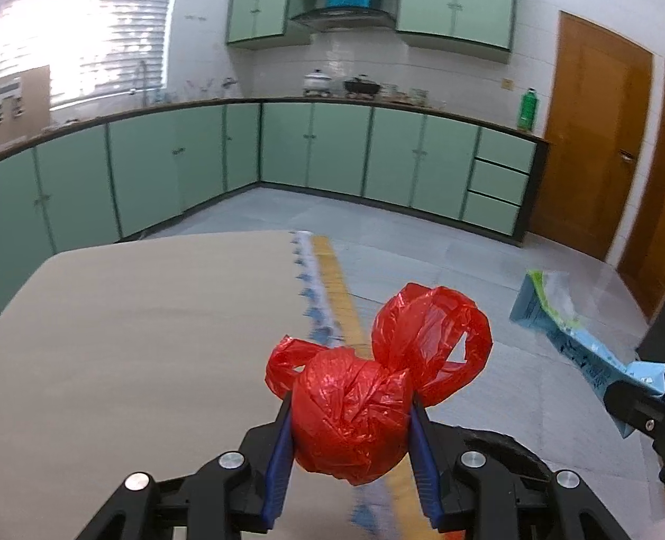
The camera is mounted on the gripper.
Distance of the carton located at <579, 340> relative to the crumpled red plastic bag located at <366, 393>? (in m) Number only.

0.125

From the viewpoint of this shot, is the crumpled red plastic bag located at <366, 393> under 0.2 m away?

yes

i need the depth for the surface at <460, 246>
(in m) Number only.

1.806

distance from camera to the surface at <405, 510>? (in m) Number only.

0.170

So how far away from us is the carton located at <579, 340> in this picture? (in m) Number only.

0.132

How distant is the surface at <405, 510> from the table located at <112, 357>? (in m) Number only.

0.301

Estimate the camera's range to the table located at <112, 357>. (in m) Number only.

0.267

